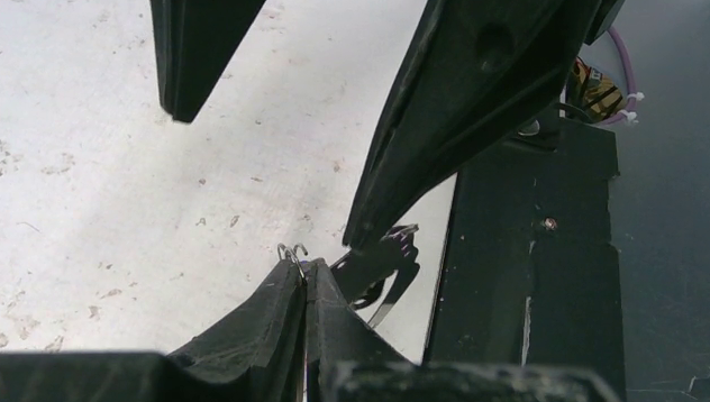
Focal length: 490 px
<question>Estimate the true distance between the spot at pixel (171, 291) and the spot at pixel (209, 40). (in mm)</question>
<answer>Approximately 207 millimetres.</answer>
<question>I want to know how far the spot at pixel (182, 272) is from the camera. (in mm)</question>
<answer>The spot at pixel (182, 272) sits about 330 millimetres away.</answer>
<question>Give me the range from the camera to the spot at pixel (244, 194). (in mm)</question>
<answer>The camera is 375 millimetres from the spot at pixel (244, 194).</answer>
<question>Give me the range from the camera to the spot at pixel (19, 30). (in mm)</question>
<answer>I'd say 440 millimetres.</answer>
<question>does the camera sit more than 200 millimetres from the spot at pixel (171, 291)
Reply YES or NO.</question>
<answer>YES</answer>
